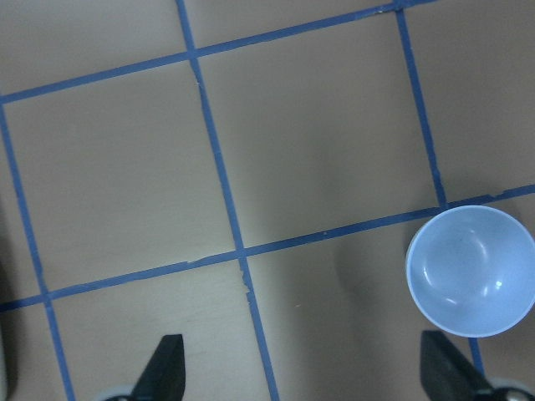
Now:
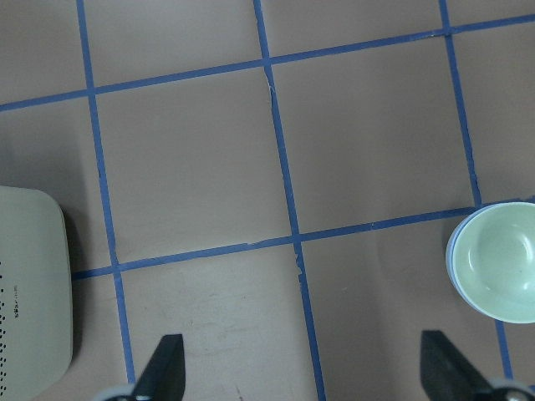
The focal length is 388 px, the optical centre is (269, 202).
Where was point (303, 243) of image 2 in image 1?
[248, 258]
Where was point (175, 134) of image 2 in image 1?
[98, 144]
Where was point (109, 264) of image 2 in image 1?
[38, 292]
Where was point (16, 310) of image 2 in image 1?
out of view
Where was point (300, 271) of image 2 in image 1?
[248, 290]
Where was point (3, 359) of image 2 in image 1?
out of view
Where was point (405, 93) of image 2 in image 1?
[354, 82]
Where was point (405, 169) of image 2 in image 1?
[358, 168]
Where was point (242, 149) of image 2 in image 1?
[173, 157]
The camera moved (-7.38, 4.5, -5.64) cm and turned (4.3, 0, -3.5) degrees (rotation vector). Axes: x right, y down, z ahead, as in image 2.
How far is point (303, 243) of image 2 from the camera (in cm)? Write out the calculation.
Same point in image 1: (248, 258)
Lens distortion: small
With the camera's turn undone = (248, 258) rotated by (-4.3, 0, 3.5) degrees = (243, 287)
Parallax in x = 243 - 303 = -60 px
Pixels from centre = 243 - 269 = -26 px
Depth = (focal length × move right - pixels from centre × move ahead) / parallax = (388 × (-7.38) - (-26) × (-5.64)) / (-60) = (-2863.44 - 146.64) / (-60) = -3010.08 / (-60) = 50.2 cm
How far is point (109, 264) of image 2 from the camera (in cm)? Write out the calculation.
Same point in image 1: (38, 292)
Lens distortion: small
With the camera's turn undone = (38, 292) rotated by (-4.3, 0, 3.5) degrees = (28, 309)
Parallax in x = 28 - 109 = -81 px
Pixels from centre = 28 - 269 = -241 px
Depth = (focal length × move right - pixels from centre × move ahead) / parallax = (388 × (-7.38) - (-241) × (-5.64)) / (-81) = (-2863.44 - 1359.24) / (-81) = -4222.68 / (-81) = 52.1 cm
